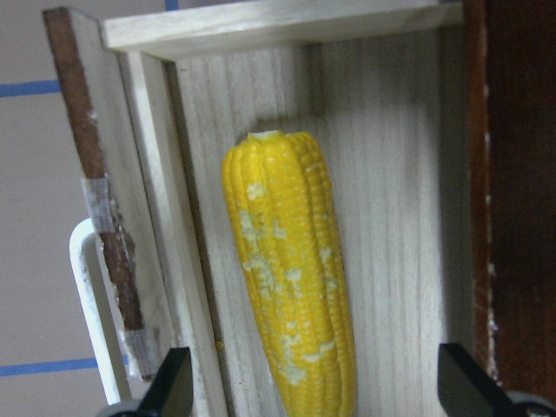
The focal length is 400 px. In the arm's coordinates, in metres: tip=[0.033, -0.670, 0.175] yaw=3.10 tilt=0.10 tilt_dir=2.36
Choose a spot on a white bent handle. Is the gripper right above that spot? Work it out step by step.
White bent handle: at (85, 264)
Where the gripper would land: (302, 322)
Error right in the image ≈ -0.102 m
Error up in the image ≈ 0.028 m
Image right, in the arm's axes = (cos(yaw), sin(yaw)) = (cos(3.10), sin(3.10)) = (-0.999, 0.042)
Image up, in the arm's axes = (-sin(yaw), cos(yaw)) = (-0.042, -0.999)
Move = error right × image right + error up × image up = -0.102 × (-0.999, 0.042) + 0.028 × (-0.042, -0.999) = (0.101, -0.032) m
New position = tip + move = (0.033, -0.670) + (0.101, -0.032) = (0.134, -0.702) m
Distance to move = √(0.101² + (-0.032)²) = 0.106 m
Lined up (within 0.02 m)? 0.106 ≥ 0.02, so no
